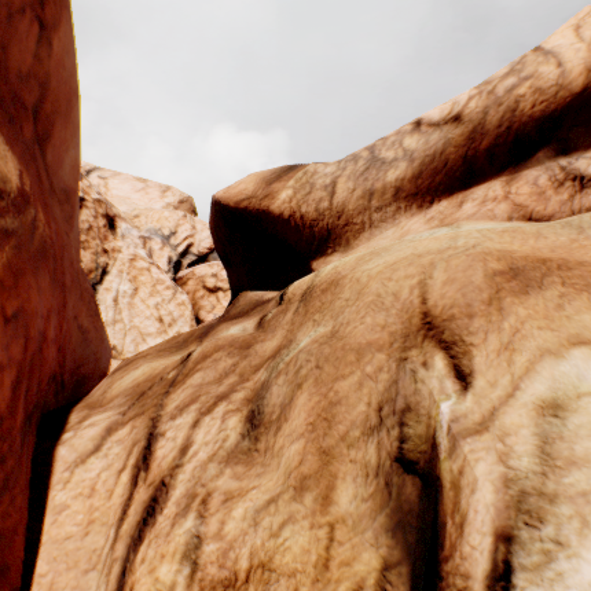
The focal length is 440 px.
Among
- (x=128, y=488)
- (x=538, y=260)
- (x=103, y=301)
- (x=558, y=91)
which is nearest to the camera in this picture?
(x=538, y=260)

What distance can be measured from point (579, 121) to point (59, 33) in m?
7.14

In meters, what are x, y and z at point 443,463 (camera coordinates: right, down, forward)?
(1.05, 1.19, 3.19)

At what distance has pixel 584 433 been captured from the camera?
9.46 ft

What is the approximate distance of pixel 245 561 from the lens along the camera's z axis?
11.6 feet

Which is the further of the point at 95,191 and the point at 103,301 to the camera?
the point at 95,191

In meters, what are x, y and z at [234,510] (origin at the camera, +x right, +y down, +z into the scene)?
(-0.51, 1.75, 3.65)

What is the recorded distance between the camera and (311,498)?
3609mm

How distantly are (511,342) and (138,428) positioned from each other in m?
3.76

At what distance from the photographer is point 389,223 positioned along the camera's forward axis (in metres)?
6.26

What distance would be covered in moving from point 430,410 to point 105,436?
3479 millimetres

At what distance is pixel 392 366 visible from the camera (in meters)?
3.70

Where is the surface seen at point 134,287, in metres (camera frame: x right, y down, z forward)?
(-11.87, -0.59, 31.99)

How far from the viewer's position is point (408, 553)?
10.6ft

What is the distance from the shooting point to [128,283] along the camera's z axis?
1249 inches

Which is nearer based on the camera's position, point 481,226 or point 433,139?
point 481,226

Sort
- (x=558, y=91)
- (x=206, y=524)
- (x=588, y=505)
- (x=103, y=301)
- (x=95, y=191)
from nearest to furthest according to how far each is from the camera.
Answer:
1. (x=588, y=505)
2. (x=206, y=524)
3. (x=558, y=91)
4. (x=103, y=301)
5. (x=95, y=191)

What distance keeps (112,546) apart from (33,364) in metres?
2.07

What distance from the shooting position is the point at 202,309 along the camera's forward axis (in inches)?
1453

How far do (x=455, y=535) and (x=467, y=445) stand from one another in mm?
552

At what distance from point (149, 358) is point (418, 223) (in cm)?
420

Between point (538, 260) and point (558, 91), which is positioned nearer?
point (538, 260)

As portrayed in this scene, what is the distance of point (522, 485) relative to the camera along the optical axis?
8.86 feet
